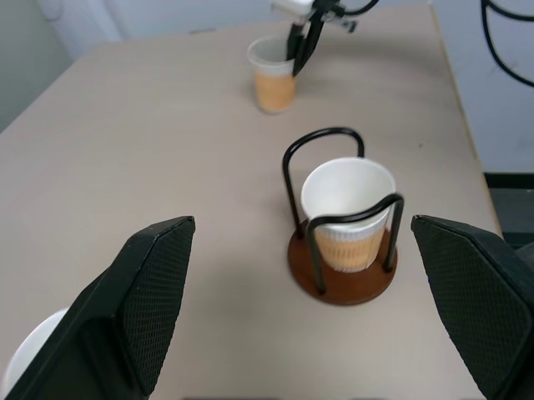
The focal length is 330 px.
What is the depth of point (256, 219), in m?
0.36
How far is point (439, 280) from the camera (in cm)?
8.8
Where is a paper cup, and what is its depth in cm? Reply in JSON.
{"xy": [273, 71], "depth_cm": 42.3}
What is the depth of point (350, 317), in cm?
28.0
